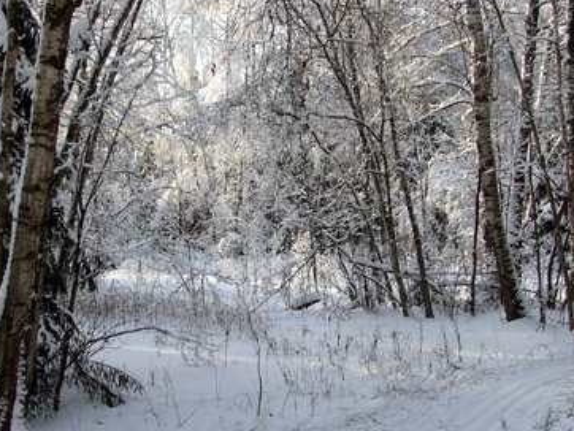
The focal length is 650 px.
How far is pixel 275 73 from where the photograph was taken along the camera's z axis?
6708mm

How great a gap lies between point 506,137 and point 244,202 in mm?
6893

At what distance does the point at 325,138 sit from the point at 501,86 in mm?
4833

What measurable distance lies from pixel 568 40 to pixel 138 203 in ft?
23.9

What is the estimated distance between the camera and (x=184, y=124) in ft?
28.0

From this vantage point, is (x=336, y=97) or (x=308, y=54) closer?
(x=308, y=54)

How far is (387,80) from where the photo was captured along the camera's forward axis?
13116 millimetres

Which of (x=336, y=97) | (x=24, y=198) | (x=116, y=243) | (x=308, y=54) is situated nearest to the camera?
(x=24, y=198)

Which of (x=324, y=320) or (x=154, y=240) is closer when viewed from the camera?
(x=154, y=240)

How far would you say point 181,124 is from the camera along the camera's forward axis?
27.9 feet

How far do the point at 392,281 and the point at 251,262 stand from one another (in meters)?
3.42

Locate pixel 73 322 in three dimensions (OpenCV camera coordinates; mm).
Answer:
(-2433, 1226, 7258)

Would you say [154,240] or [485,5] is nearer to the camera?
[154,240]

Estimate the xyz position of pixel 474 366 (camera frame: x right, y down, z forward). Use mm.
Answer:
(2489, 2033, 8684)

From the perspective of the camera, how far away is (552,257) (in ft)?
43.2

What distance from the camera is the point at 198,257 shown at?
12.3 m

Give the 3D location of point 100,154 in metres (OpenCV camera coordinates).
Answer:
(-2.44, -0.78, 8.53)

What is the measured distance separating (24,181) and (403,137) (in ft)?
37.7

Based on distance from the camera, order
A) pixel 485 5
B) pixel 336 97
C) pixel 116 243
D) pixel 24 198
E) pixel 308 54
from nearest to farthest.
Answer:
pixel 24 198 → pixel 308 54 → pixel 116 243 → pixel 485 5 → pixel 336 97

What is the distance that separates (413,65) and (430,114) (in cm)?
106

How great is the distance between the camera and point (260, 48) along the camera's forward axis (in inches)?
257

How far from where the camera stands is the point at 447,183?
1654cm

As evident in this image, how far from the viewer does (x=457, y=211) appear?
1749 cm
